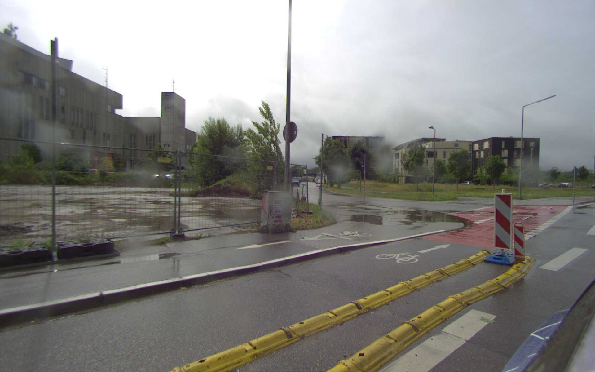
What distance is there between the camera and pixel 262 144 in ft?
68.5

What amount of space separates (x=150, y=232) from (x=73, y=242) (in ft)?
8.57

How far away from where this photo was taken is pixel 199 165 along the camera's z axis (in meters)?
36.5

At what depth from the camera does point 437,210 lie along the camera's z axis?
16.8m

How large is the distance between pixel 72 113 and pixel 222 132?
173 feet

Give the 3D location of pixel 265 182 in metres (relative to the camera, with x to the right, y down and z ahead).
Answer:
(-2.07, -0.03, 22.60)

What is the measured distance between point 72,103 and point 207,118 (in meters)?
50.1

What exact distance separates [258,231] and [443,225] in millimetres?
6617

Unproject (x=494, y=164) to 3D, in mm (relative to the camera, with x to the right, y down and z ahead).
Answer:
(37496, -3276, 57535)

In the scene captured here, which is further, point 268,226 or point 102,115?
point 102,115

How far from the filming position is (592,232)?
30.3ft

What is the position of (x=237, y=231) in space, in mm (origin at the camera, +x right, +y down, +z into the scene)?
(-1521, 1280, 8341)

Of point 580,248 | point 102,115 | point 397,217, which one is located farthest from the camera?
point 102,115

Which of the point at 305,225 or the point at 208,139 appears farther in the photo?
the point at 208,139

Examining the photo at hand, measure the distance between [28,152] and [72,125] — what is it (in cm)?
2604

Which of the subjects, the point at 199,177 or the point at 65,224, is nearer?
the point at 65,224

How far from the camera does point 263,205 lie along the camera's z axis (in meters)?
8.05

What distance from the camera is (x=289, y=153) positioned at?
8.73 m

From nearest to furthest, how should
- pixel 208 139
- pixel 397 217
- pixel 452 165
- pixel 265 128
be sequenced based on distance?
pixel 397 217 → pixel 265 128 → pixel 208 139 → pixel 452 165

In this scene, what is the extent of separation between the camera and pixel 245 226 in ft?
30.0

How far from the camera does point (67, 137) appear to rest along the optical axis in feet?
223

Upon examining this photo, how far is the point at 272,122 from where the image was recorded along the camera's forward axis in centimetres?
2045

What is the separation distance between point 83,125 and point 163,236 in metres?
81.6
